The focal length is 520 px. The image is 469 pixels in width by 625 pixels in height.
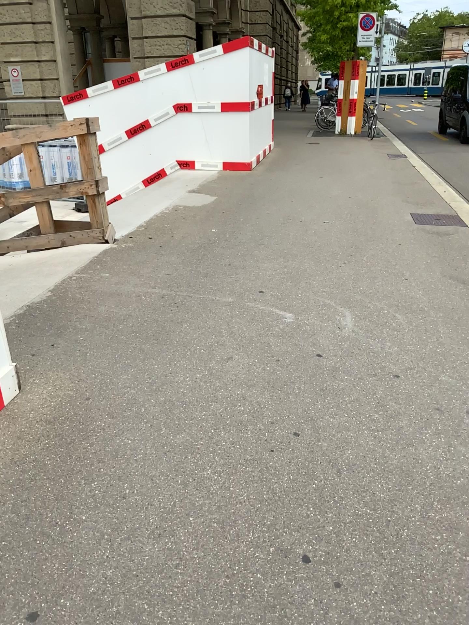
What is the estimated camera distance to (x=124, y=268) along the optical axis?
4.18 metres

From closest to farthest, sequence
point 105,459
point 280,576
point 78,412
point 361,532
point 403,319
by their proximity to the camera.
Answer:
point 280,576 < point 361,532 < point 105,459 < point 78,412 < point 403,319

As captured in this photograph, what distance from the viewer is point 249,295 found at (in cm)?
366

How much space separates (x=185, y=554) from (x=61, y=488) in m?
0.57

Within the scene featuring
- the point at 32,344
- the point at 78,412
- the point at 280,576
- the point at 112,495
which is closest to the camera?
the point at 280,576

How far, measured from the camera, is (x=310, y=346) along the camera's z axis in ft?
9.71

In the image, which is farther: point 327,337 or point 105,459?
point 327,337

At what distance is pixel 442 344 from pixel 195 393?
1493 millimetres

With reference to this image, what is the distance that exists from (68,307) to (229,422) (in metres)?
1.66

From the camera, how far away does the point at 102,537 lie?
172 centimetres

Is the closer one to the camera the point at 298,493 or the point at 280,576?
the point at 280,576

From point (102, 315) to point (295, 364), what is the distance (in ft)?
4.38

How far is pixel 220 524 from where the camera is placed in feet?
5.81

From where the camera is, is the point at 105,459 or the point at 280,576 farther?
the point at 105,459

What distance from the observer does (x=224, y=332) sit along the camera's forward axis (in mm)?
3131

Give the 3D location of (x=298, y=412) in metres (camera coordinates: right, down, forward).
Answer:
(0.29, 0.47, 2.38)

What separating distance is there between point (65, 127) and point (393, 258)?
10.1 ft

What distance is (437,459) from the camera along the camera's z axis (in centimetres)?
210

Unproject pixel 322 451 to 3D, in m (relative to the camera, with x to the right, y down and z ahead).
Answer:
(0.36, 0.58, 2.13)

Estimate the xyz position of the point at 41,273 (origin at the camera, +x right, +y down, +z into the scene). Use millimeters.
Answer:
(-1516, -291, 4055)

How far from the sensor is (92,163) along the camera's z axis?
15.4ft

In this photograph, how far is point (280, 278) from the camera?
3980 mm

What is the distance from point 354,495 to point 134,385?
1204 mm
